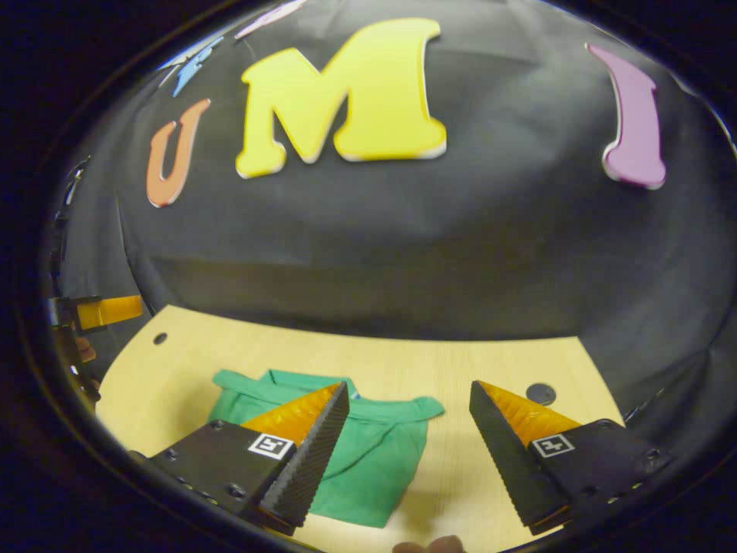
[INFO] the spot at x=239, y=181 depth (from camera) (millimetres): 348
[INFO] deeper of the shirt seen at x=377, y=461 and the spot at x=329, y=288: spot at x=329, y=288
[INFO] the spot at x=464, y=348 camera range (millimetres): 399
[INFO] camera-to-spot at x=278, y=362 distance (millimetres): 403
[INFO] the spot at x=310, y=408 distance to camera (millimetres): 107
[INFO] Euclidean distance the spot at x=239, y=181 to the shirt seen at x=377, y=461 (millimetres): 502
